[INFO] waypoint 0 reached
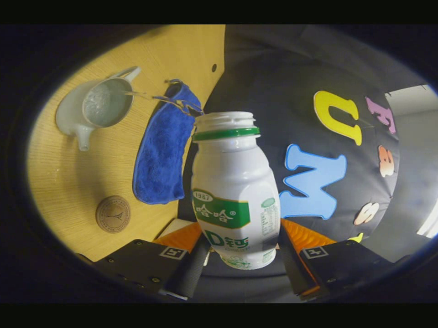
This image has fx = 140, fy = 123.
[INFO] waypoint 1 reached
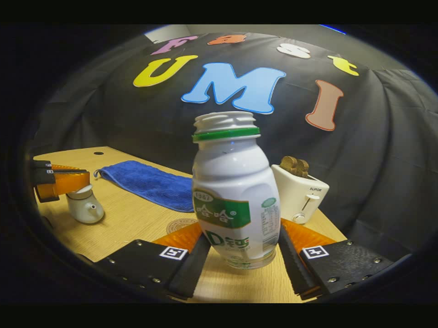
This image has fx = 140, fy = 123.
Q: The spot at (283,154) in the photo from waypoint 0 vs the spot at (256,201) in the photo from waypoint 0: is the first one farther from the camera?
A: Yes
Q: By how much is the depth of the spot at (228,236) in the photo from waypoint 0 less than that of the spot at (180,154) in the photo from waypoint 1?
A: 45.4 centimetres
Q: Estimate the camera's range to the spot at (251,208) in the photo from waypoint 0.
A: About 7.4 centimetres
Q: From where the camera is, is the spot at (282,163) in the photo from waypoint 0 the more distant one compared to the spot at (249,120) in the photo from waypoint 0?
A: Yes
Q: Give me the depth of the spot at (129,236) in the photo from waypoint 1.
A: About 14.2 centimetres
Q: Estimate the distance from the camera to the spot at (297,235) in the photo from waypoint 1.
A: About 8.5 centimetres
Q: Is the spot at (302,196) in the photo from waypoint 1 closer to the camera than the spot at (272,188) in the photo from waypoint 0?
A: No
